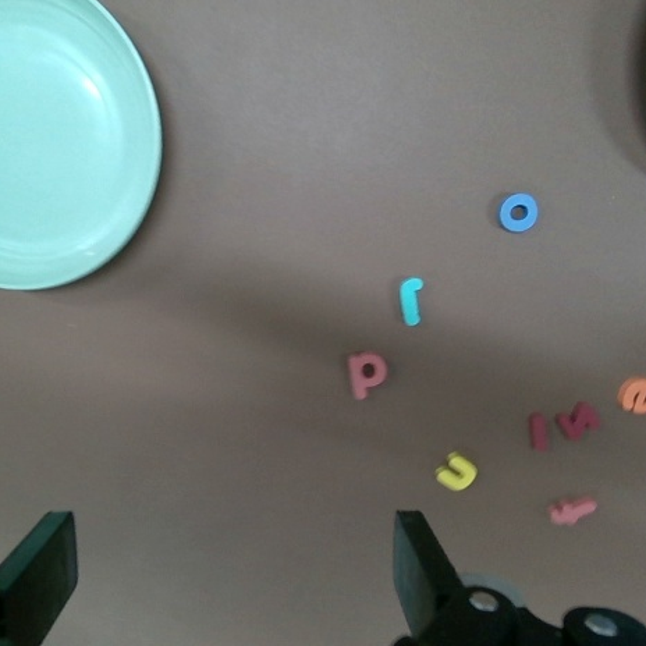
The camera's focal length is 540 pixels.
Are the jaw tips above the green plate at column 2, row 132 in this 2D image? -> no
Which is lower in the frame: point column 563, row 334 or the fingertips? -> the fingertips
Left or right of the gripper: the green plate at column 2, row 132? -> left
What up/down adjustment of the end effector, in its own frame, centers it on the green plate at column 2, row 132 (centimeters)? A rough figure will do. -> up: 17 cm
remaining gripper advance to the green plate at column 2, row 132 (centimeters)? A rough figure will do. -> 21 cm
